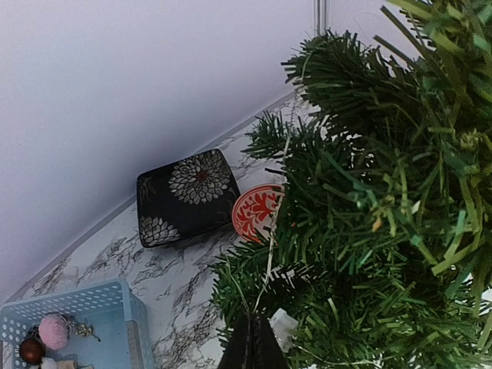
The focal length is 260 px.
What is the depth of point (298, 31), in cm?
62.7
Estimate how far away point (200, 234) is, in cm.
43.3
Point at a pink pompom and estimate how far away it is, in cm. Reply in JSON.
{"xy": [54, 327], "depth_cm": 29.4}
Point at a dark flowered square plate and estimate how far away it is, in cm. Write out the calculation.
Pixel: (187, 197)
Edges: (138, 215), (234, 181)
Span in pixels = sqrt((234 - 138)^2 + (215 - 181)^2) = 102 px
True span: about 19.5 cm
Distance from the camera = focal length * true span / span in pixels = 260 * 19.5 / 102 = 49.7 cm
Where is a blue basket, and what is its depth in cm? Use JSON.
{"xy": [106, 305], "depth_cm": 34.4}
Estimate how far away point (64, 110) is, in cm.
34.5
